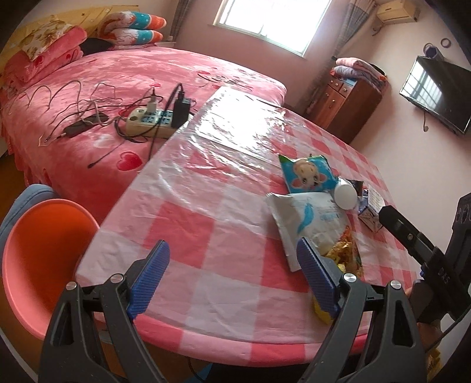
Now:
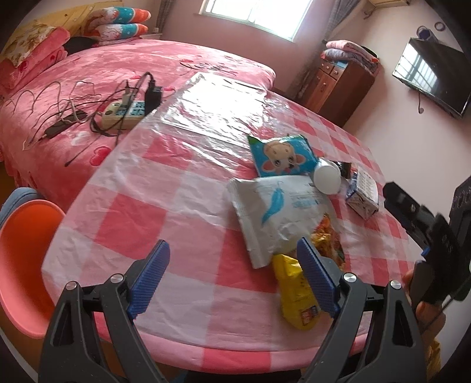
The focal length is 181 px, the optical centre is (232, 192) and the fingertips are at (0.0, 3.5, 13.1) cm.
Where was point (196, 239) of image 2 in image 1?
[242, 246]
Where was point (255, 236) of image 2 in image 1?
[292, 244]
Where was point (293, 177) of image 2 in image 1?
[317, 194]
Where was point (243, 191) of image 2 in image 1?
[280, 204]
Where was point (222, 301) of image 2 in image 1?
[267, 300]
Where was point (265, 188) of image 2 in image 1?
[298, 203]
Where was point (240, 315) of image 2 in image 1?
[280, 312]
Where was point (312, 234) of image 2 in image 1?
[337, 242]
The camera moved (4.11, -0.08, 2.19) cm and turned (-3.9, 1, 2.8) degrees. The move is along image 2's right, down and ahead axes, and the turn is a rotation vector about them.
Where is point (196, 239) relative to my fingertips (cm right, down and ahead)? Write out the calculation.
Same point in image 1: (242, 246)
Lens distortion: small
With the camera's turn undone = (242, 246) rotated by (3.9, -1, -2.8) degrees = (241, 232)
Parallax in x = 241 - 196 = 45 px
Pixels from centre = 241 - 232 = 9 px
Depth = (focal length * move right - pixels from centre * move ahead) / parallax = (181 * 4.11 - 9 * 2.19) / 45 = (743.91 - 19.71) / 45 = 724.2 / 45 = 16.1 cm
Right of the camera: about -3.3 cm
Down from the camera: about 4.3 cm
Offset = (right, down, depth) - fingertips = (-3.3, 4.3, 16.1) - (0.0, 3.5, 13.1) = (-3.3, 0.8, 3.0) cm
Between the fingers? no
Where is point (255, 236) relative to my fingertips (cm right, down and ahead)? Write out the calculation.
Same point in image 1: (292, 244)
Lens distortion: too large to triangulate
Depth: about 16.1 cm
Right of the camera = (x - centre x) * depth / focal length = (255 - 232) * 16.1 / 181 = 2.0 cm
Down from the camera = (y - centre y) * depth / focal length = (236 - 192) * 16.1 / 181 = 3.9 cm
Offset = (right, down, depth) - fingertips = (2.0, 3.9, 16.1) - (0.0, 3.5, 13.1) = (2.0, 0.4, 3.0) cm
Between the fingers? no
